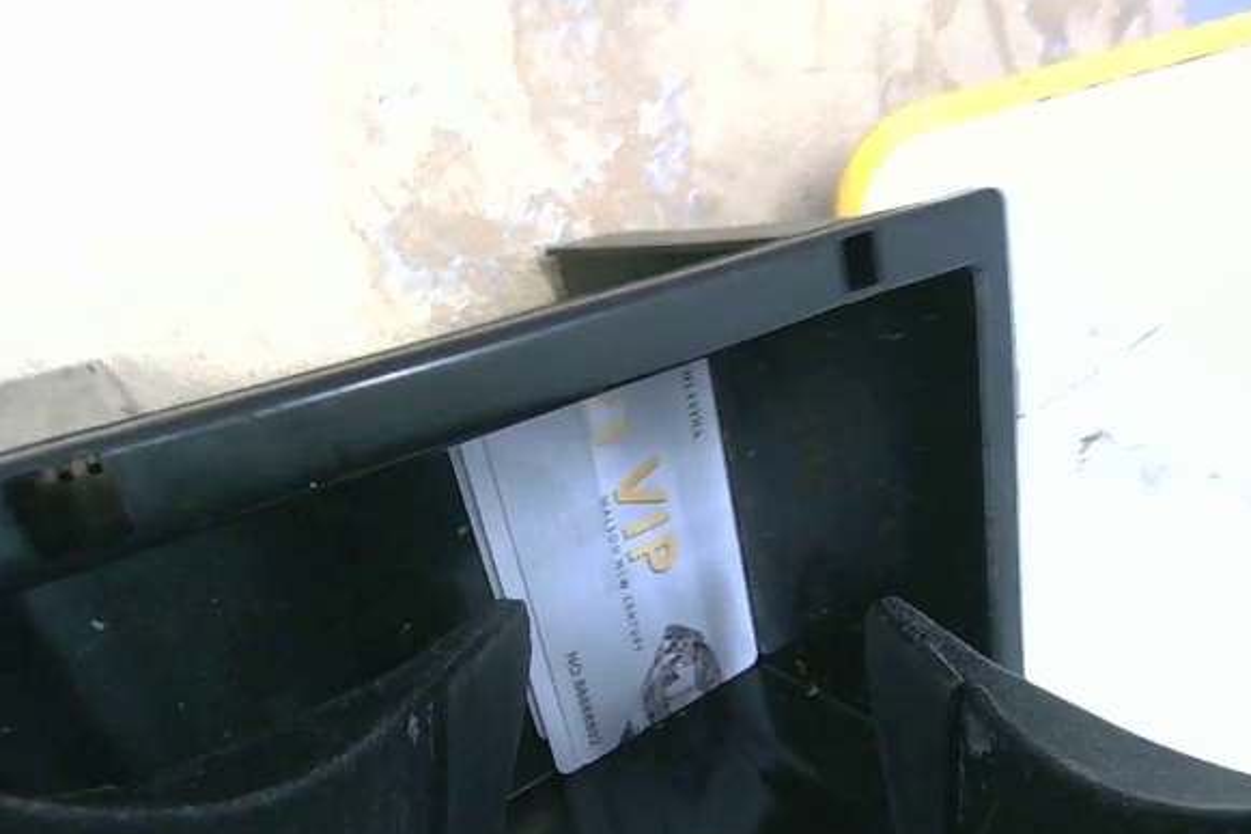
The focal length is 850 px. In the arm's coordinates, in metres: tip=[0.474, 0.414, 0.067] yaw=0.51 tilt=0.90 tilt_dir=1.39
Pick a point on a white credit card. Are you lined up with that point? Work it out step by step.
White credit card: at (599, 501)
Spot straight below the gripper: (582, 564)
Offset right in the image ≈ 0.005 m
Offset up in the image ≈ 0.012 m
Image right, in the arm's axes = (cos(yaw), sin(yaw)) = (cos(0.51), sin(0.51)) = (0.873, 0.488)
Image up, in the arm's axes = (-sin(yaw), cos(yaw)) = (-0.488, 0.873)
Move = offset right × image right + offset up × image up = 0.005 × (0.873, 0.488) + 0.012 × (-0.488, 0.873) = (-0.001, 0.013) m
Target = tip + move = (0.474, 0.414) + (-0.001, 0.013) = (0.473, 0.427) m
Length of the move = √((-0.001)² + 0.013²) = 0.013 m
Lined up (within 0.02 m)? 0.013 < 0.02, so yes
